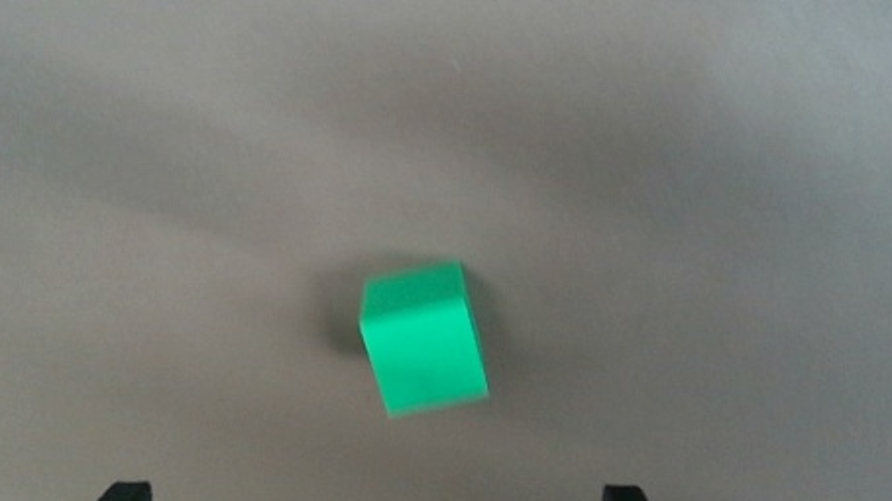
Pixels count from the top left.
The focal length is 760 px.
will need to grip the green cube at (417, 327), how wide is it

3.4 centimetres

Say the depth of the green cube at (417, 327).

23.0 centimetres

